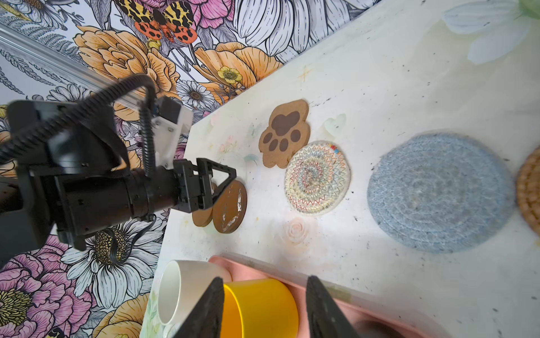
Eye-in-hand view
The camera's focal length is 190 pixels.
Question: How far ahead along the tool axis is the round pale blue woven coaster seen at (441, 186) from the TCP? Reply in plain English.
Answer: Moving straight along its axis, the tool tip reaches the level of the round pale blue woven coaster seen at (441, 186) after 9.2 cm.

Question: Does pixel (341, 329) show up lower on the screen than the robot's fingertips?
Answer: Yes.

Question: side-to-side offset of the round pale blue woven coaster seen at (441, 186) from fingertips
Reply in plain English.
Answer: The left/right displacement of the round pale blue woven coaster seen at (441, 186) relative to the tool tip is 16.8 cm right.

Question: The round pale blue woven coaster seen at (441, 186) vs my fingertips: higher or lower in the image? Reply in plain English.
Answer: The round pale blue woven coaster seen at (441, 186) is higher in the image.

